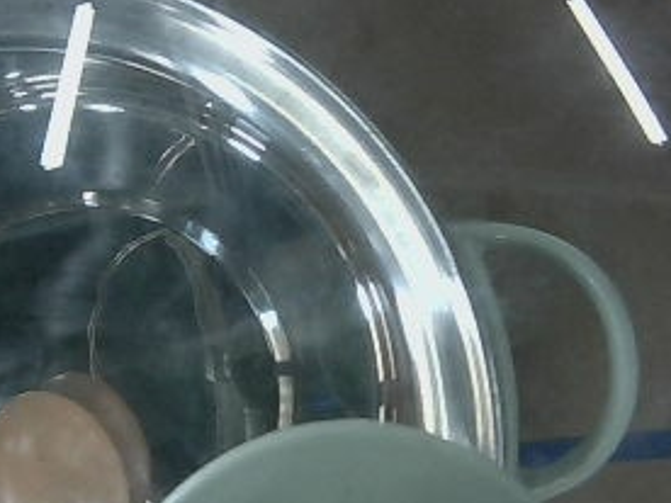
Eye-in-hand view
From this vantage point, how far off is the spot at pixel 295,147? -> 25.6 cm.
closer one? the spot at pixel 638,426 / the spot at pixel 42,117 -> The spot at pixel 42,117.
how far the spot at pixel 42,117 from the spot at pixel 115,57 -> 2.1 cm.
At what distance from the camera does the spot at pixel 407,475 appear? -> 15.3 cm.
